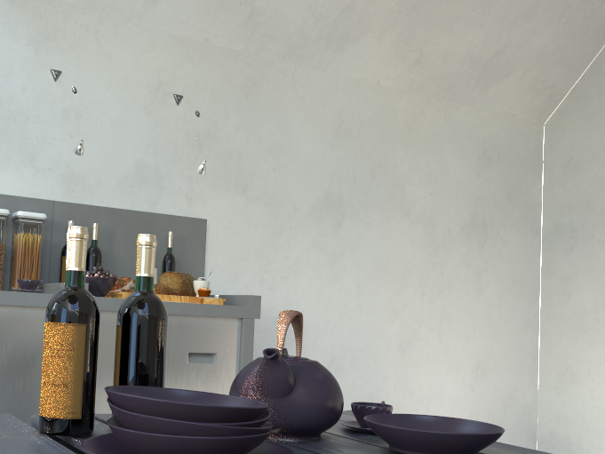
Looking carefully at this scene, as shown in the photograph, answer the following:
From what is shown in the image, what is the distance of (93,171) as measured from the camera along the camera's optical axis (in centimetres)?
353

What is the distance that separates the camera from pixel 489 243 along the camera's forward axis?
16.1 ft

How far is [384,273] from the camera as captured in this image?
4426 mm

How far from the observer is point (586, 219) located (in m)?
4.90

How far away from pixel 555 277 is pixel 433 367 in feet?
3.52

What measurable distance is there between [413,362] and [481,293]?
0.67m

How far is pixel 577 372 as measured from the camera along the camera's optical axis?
4.82 metres

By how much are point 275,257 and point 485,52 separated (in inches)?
69.3

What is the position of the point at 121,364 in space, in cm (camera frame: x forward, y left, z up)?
(130, 31, -24)

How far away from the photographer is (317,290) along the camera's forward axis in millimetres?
4166

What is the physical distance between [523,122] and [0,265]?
11.3 ft

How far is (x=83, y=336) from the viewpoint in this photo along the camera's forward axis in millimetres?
1229

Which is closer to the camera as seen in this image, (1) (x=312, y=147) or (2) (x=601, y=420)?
(1) (x=312, y=147)

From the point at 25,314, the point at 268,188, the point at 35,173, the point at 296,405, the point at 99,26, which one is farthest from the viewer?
the point at 268,188

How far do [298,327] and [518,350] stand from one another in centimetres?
377

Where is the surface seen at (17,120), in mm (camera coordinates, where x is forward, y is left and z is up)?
(3353, 1249, 470)

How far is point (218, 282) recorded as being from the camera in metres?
3.84

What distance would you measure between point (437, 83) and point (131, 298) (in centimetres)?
364

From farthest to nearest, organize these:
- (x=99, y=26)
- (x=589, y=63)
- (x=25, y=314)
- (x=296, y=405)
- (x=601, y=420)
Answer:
(x=589, y=63), (x=601, y=420), (x=99, y=26), (x=25, y=314), (x=296, y=405)

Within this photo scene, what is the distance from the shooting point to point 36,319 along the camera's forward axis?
280cm

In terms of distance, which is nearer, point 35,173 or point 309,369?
point 309,369

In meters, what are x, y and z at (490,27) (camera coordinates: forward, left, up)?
(4.51, -1.05, 1.11)

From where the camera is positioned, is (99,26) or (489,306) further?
(489,306)
